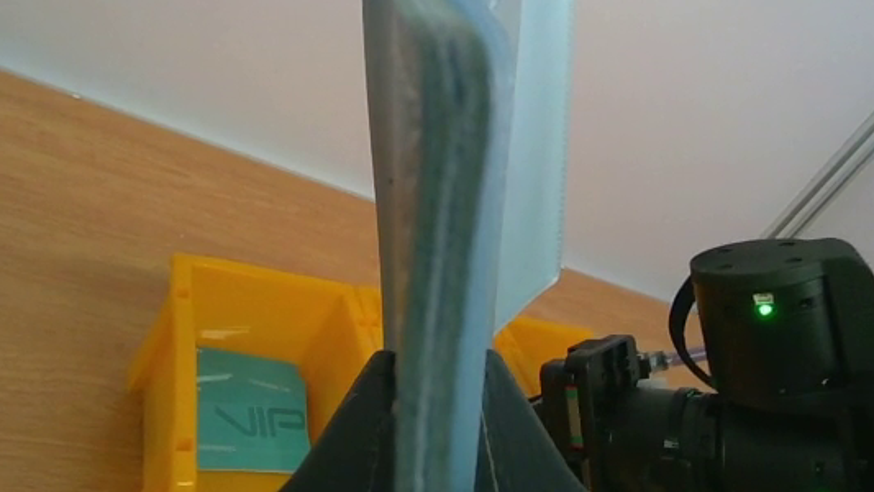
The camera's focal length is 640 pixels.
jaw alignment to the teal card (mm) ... 110 left; 220 down
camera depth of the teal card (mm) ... 379
